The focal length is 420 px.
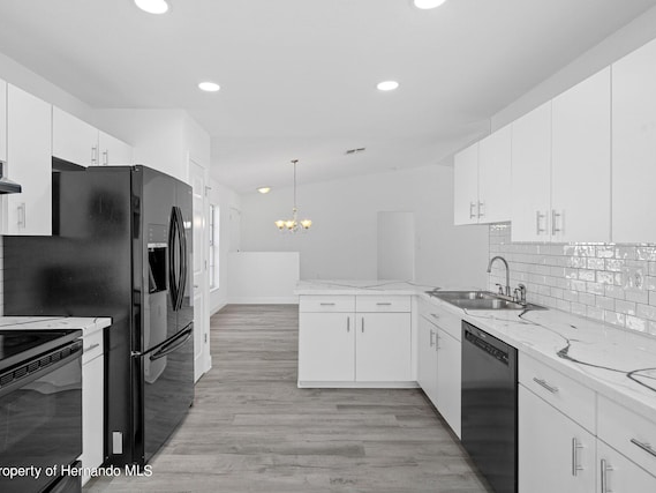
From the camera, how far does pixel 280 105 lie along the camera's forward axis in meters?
3.52

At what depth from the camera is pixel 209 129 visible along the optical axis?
4.25 meters

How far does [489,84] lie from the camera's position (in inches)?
121

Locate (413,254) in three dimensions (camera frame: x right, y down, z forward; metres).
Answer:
(1.95, 0.19, 9.83)

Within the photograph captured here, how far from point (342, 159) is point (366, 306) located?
4205mm

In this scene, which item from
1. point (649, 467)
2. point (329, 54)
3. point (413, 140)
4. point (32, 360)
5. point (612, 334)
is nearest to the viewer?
point (649, 467)

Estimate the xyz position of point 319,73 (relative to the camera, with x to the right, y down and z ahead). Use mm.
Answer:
(-56, -1155, 2826)

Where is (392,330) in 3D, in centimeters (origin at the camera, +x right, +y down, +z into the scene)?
(57, 75, 381)

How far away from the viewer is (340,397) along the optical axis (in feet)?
12.0

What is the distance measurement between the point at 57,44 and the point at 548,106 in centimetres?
268

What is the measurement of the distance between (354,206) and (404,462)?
305 inches

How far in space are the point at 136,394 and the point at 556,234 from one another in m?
2.43

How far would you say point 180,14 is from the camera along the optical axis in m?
2.04

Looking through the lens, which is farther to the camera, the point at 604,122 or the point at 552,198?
the point at 552,198

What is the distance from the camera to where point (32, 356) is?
171 centimetres

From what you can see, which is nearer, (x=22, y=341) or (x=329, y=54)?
(x=22, y=341)

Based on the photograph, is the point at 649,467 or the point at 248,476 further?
the point at 248,476

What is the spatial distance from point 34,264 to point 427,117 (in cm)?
336

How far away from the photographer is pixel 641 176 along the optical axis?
154cm

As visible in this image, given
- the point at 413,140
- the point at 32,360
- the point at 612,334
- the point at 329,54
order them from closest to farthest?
the point at 32,360 → the point at 612,334 → the point at 329,54 → the point at 413,140

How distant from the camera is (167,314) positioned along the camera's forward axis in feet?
8.98

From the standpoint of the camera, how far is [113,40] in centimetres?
230

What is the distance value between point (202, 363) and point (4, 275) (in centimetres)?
206
